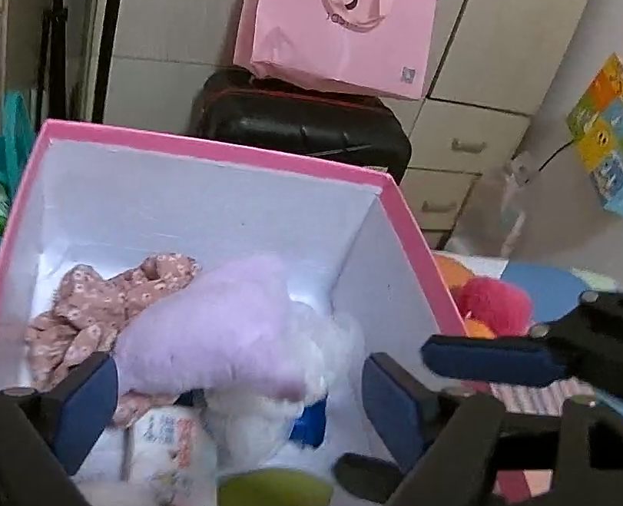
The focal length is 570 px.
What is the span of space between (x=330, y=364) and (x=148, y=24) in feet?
2.691

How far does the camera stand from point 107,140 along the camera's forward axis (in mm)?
293

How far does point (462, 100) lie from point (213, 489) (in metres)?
1.165

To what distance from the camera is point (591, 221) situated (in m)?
1.192

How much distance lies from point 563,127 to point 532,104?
3.93 inches

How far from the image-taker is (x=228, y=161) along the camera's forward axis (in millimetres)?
317

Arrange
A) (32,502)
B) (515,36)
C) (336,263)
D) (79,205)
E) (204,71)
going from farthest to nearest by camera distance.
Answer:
1. (515,36)
2. (204,71)
3. (336,263)
4. (79,205)
5. (32,502)

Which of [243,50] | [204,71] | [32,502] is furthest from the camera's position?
[204,71]

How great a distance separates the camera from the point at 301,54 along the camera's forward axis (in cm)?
87.9

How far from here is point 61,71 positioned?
1.152 meters

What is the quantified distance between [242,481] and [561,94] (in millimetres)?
1308

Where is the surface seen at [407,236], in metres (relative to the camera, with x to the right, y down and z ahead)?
(0.054, -0.009, 0.318)

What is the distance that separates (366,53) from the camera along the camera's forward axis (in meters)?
0.916

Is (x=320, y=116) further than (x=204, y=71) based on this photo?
No

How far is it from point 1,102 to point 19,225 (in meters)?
0.979

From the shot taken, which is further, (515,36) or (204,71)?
(515,36)

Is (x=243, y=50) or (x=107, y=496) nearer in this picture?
(x=107, y=496)

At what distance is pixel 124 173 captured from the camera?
12.10 inches

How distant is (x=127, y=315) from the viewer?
26.2 centimetres

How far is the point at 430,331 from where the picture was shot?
285mm

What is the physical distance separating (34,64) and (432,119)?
90.3cm

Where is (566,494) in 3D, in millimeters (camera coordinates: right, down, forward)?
(35, 32, 67)

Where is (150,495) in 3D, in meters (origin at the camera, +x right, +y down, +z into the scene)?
(-0.060, 0.096, 0.205)
